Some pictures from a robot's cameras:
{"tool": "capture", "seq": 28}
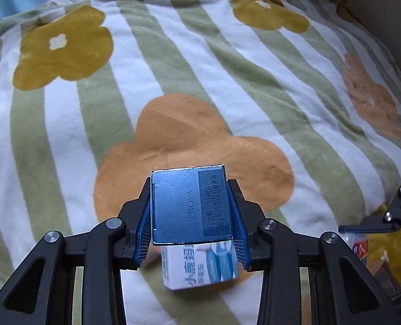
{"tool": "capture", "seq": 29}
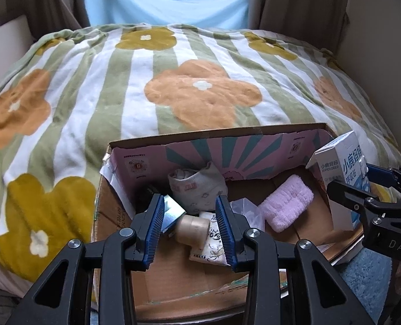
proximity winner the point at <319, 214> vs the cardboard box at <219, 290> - the cardboard box at <219, 290>
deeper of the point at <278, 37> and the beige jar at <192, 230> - the point at <278, 37>
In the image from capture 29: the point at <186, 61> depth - 463 mm
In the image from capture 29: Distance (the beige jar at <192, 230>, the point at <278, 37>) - 1082 mm
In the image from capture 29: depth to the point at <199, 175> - 205 mm
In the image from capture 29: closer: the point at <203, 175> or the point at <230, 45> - the point at <203, 175>
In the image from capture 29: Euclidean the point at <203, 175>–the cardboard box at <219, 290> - 129 mm
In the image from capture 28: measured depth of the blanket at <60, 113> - 281 mm
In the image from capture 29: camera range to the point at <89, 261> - 63 mm
